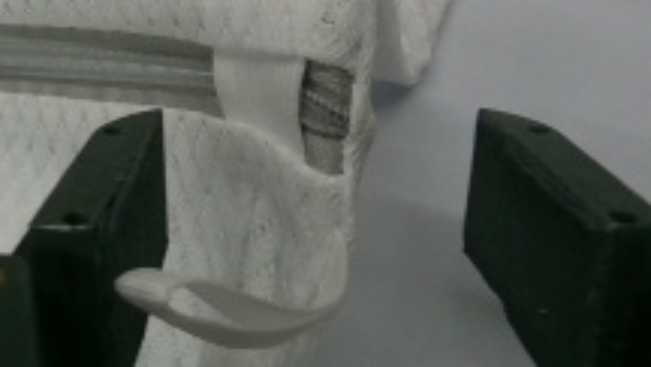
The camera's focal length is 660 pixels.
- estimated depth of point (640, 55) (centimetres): 13.6
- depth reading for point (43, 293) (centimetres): 6.9
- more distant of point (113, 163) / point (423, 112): point (423, 112)
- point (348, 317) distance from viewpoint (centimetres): 12.1
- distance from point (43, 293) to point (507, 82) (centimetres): 10.1
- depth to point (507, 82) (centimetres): 13.7
